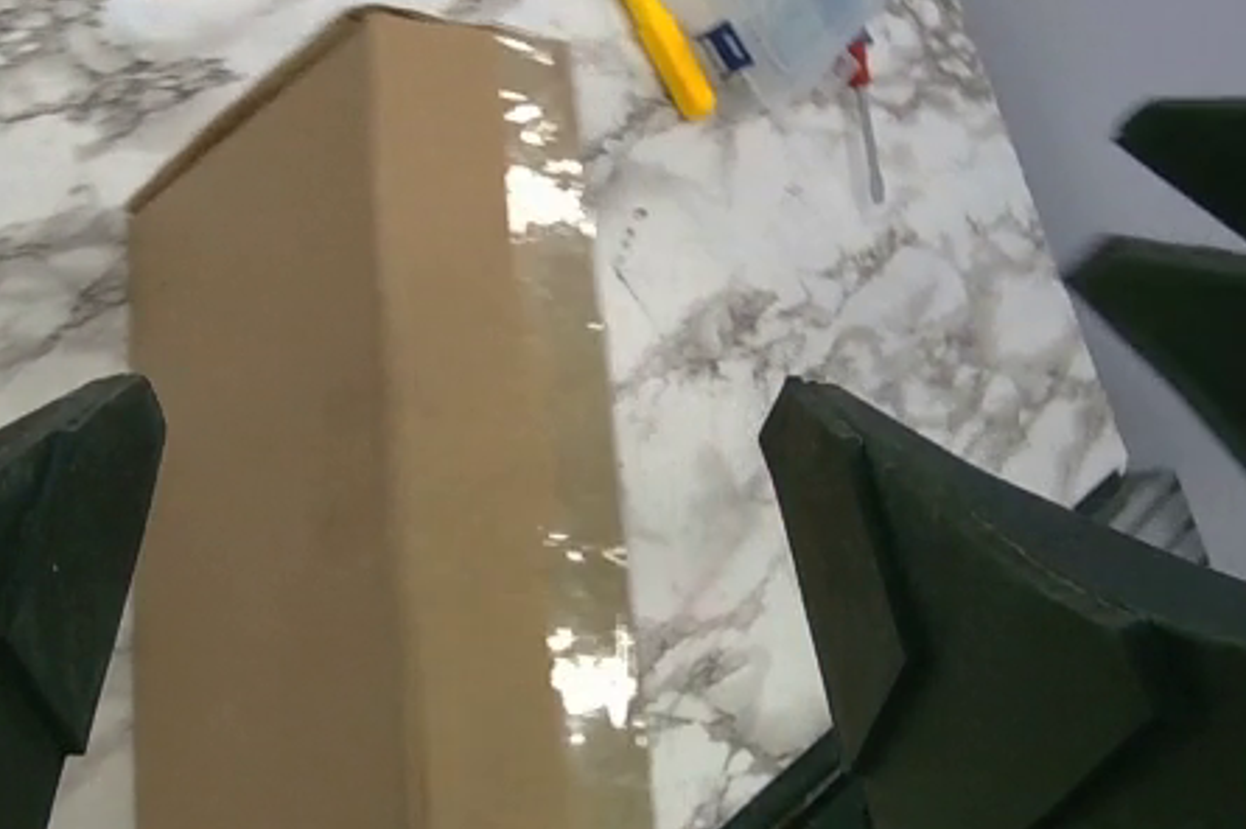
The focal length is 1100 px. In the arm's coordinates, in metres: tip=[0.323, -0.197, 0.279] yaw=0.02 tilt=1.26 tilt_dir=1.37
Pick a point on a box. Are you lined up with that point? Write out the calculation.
Box: pixel (387, 718)
Spot straight below the gripper: (31, 537)
Offset right in the picture ≈ 0.040 m
Offset up in the picture ≈ -0.046 m
Picture right, in the arm's axes = (cos(yaw), sin(yaw)) = (cos(0.02), sin(0.02)) = (1.000, 0.020)
Picture up, in the arm's axes = (-sin(yaw), cos(yaw)) = (-0.020, 1.000)
Move = offset right × picture right + offset up × picture up = 0.040 × (1.000, 0.020) + (-0.046) × (-0.020, 1.000) = (0.041, -0.045) m
Target = tip + move = (0.323, -0.197) + (0.041, -0.045) = (0.364, -0.242) m
Length of the move = √(0.041² + (-0.045)²) = 0.061 m
Lined up (within 0.02 m)? 0.061 ≥ 0.02, so no
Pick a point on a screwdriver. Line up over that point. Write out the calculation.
Screwdriver: pixel (662, 37)
Spot straight below the gripper: (31, 537)
Offset right in the picture ≈ 0.268 m
Offset up in the picture ≈ 0.260 m
Picture right, in the arm's axes = (cos(yaw), sin(yaw)) = (cos(0.02), sin(0.02)) = (1.000, 0.020)
Picture up, in the arm's axes = (-sin(yaw), cos(yaw)) = (-0.020, 1.000)
Move = offset right × picture right + offset up × picture up = 0.268 × (1.000, 0.020) + 0.260 × (-0.020, 1.000) = (0.263, 0.265) m
Target = tip + move = (0.323, -0.197) + (0.263, 0.265) = (0.586, 0.068) m
Length of the move = √(0.263² + 0.265²) = 0.373 m
Lined up already (within 0.02 m)? 0.373 ≥ 0.02, so no
